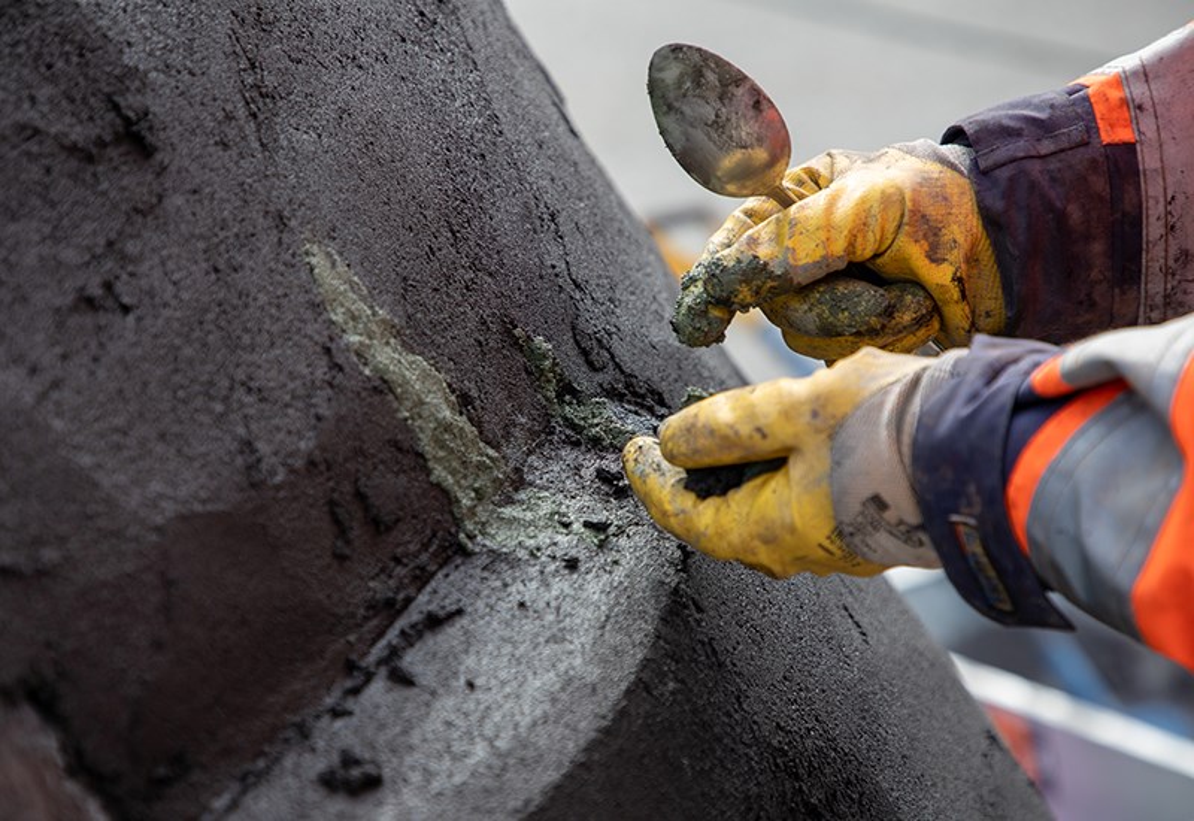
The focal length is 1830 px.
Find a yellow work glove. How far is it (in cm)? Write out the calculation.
Pixel: (845, 230)
Edges: (681, 290), (985, 233)
Span in pixels = √((985 - 681)² + (290 - 233)²) = 309 px
Real span ≈ 15.0 cm
Depth = focal length · real span / span in pixels = 1830 · 15.0 / 309 = 88.8 cm
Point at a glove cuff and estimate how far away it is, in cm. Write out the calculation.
Pixel: (885, 472)
Edges: (873, 562), (897, 381)
Span in pixels = √((897 - 873)² + (562 - 381)²) = 183 px
Real span ≈ 7.2 cm
Depth = focal length · real span / span in pixels = 1830 · 7.2 / 183 = 72.0 cm
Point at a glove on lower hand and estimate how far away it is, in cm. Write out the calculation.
Pixel: (814, 476)
Edges: (638, 494), (909, 447)
Span in pixels = √((909 - 638)² + (494 - 447)²) = 275 px
Real span ≈ 11.1 cm
Depth = focal length · real span / span in pixels = 1830 · 11.1 / 275 = 73.9 cm
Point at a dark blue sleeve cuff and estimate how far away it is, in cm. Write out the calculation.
Pixel: (978, 482)
Edges: (975, 339), (990, 617)
Span in pixels = √((990 - 975)² + (617 - 339)²) = 278 px
Real span ≈ 10.7 cm
Depth = focal length · real span / span in pixels = 1830 · 10.7 / 278 = 70.4 cm
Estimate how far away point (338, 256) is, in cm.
74.5
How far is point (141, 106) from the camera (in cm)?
69.7
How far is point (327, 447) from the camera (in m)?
0.71
